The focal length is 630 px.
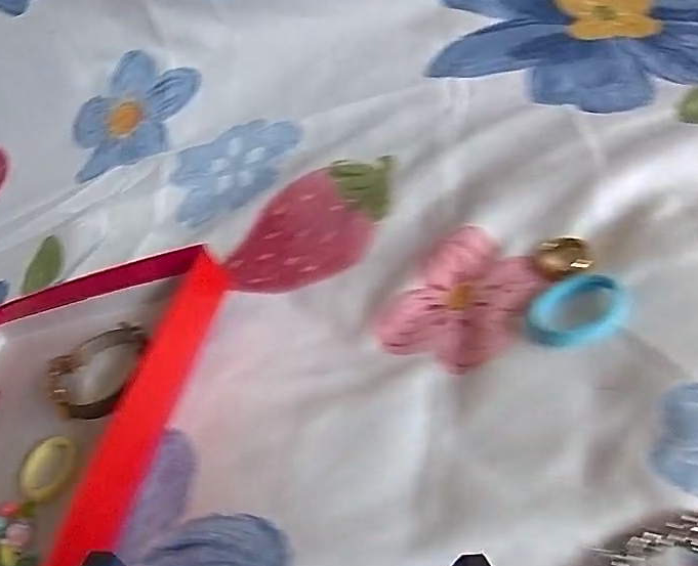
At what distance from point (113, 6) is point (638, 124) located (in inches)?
18.26

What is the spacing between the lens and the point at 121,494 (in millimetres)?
229

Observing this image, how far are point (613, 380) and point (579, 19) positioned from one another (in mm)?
334

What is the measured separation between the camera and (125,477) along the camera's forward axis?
0.233 m

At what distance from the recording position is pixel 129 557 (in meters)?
0.219

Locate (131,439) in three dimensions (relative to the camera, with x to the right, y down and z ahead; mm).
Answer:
(-88, 63, 241)

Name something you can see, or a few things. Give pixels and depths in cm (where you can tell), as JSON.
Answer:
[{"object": "gold ring", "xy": [562, 255]}, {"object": "white sheet", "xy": [371, 415], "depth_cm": 24.4}, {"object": "blue ring", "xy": [576, 309]}]

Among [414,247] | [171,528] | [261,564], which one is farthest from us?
[414,247]

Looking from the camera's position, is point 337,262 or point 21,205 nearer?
point 337,262

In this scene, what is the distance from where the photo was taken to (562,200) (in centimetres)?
29.4

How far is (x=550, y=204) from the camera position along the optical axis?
0.297m

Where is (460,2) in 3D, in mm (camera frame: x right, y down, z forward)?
(95, -234, 482)

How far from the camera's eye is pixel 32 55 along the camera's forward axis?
56.8 centimetres

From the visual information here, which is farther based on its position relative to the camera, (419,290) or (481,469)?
(419,290)

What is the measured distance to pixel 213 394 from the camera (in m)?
0.277

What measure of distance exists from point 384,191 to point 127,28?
0.345 metres

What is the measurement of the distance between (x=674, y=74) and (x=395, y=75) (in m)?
0.209

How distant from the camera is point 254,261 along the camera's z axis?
0.383 meters
